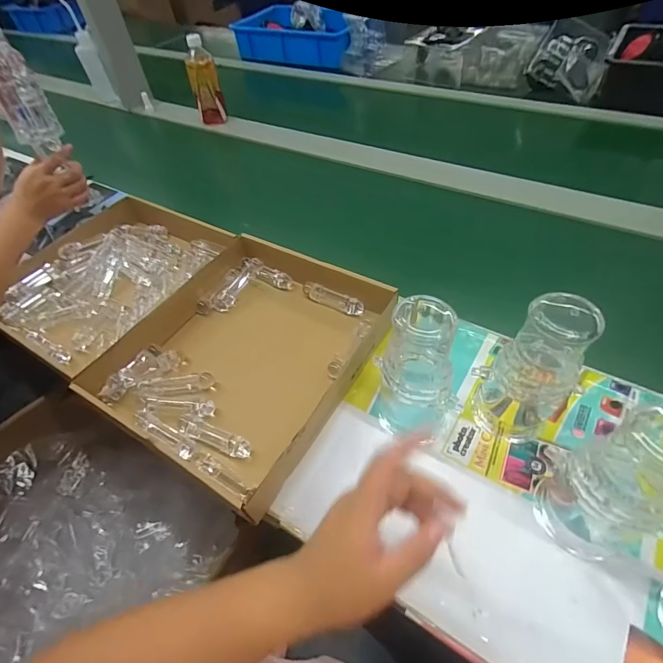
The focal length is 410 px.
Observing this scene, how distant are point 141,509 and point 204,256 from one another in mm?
451

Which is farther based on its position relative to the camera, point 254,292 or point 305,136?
point 305,136

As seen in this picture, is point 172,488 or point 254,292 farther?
point 172,488

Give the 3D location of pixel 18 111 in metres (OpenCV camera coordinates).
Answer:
(-0.514, -0.360, 0.672)

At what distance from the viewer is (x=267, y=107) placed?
1.417 m

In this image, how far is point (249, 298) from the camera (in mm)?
612

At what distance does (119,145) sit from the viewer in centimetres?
128.7

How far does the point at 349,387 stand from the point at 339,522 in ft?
0.737

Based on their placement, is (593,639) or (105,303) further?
(105,303)

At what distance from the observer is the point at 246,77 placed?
1.386 meters

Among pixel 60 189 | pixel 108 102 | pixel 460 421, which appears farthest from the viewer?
pixel 108 102

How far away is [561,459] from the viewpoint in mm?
363

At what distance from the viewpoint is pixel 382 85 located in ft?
3.991

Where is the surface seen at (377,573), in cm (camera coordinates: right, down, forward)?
(3.0, 15.8, 26.7)

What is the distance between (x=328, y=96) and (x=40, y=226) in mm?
983

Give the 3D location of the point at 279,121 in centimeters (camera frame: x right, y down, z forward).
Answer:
(-18.2, -73.9, 144.1)

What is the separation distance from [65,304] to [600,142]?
1.093 m

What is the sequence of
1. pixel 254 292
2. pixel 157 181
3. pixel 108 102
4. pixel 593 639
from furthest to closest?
1. pixel 157 181
2. pixel 108 102
3. pixel 254 292
4. pixel 593 639

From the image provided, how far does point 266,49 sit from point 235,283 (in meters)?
1.056

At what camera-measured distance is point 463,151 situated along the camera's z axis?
1162 millimetres

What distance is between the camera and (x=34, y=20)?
5.904ft

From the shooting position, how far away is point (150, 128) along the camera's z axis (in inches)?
50.85

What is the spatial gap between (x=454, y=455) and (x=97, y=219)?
0.686 metres
